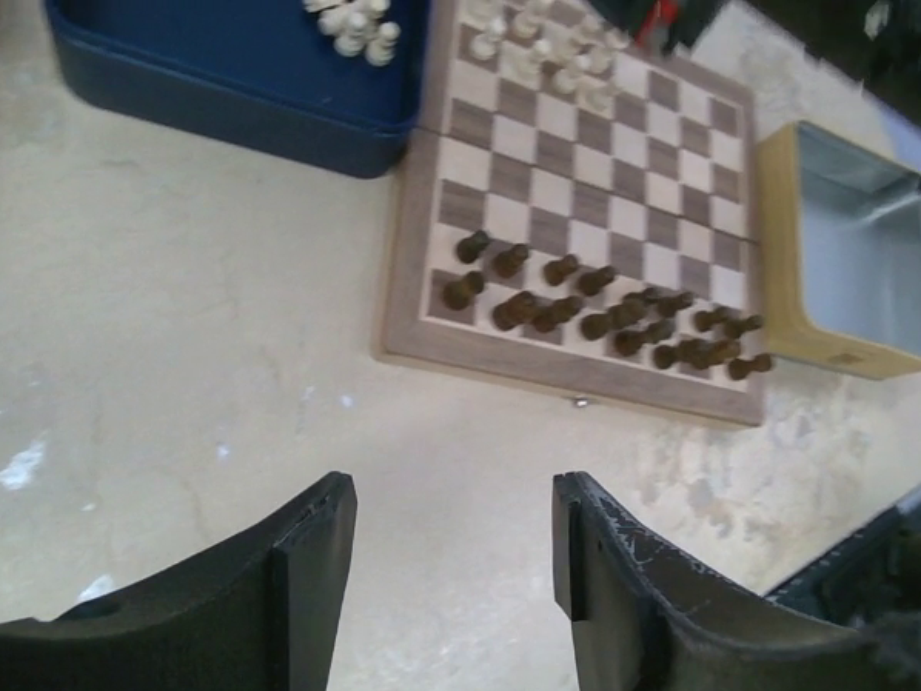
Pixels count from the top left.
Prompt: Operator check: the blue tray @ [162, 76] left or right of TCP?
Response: Left.

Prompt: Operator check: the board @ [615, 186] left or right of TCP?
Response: Right.

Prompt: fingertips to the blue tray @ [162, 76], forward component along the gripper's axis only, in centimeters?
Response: 24.1 cm.

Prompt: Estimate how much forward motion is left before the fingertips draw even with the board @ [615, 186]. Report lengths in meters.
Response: 0.328 m.

